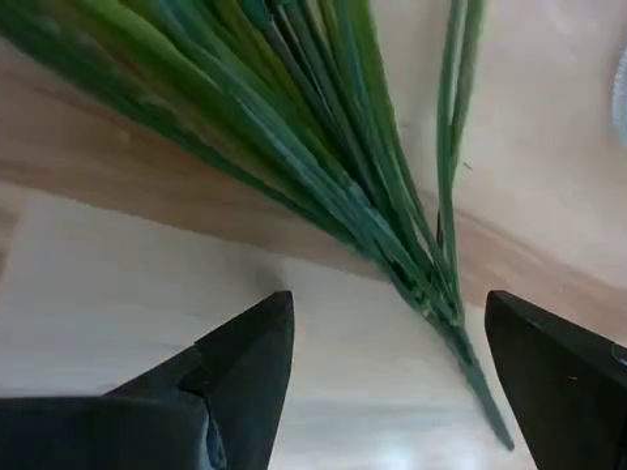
Input: How far does point 46,276 lie from the point of view of this shot? Use inches. Reply in plain English.
Output: Close to 3.3 inches.
Input: Camera-to-point 476,85 range? Use inches. Reply in plain English.
Output: It's about 4.3 inches away.
Input: Which is closer to the camera if you compare point 321,255 and point 241,67? Reply in plain English.
Output: Point 241,67 is closest.
Input: Need to know if point 380,214 is further from the camera than point 72,236. Reply YES or NO.
Output: YES
